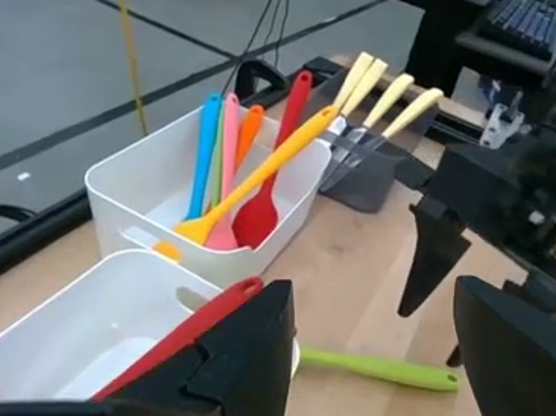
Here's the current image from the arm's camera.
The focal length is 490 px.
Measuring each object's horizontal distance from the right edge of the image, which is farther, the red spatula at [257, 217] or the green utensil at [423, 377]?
the red spatula
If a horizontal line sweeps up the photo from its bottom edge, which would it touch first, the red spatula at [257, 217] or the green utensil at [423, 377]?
the green utensil
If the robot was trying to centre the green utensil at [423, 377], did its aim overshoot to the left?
yes
